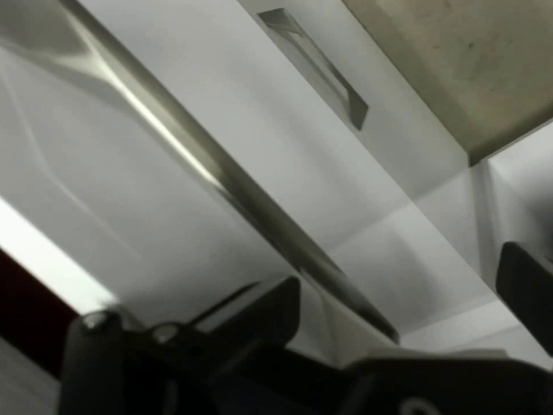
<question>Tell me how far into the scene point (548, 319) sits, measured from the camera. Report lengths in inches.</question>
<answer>Roughly 4.9 in.</answer>
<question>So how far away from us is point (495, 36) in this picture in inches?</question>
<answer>Roughly 6.8 in.</answer>
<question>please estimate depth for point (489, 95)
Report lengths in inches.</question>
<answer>Roughly 7.3 in.</answer>
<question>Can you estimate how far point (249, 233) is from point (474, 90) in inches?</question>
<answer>Roughly 4.9 in.</answer>
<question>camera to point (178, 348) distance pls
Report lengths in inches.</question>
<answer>Roughly 3.9 in.</answer>
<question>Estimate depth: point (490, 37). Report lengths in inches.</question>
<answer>Roughly 6.8 in.</answer>
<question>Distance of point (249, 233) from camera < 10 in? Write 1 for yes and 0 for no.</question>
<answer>1</answer>
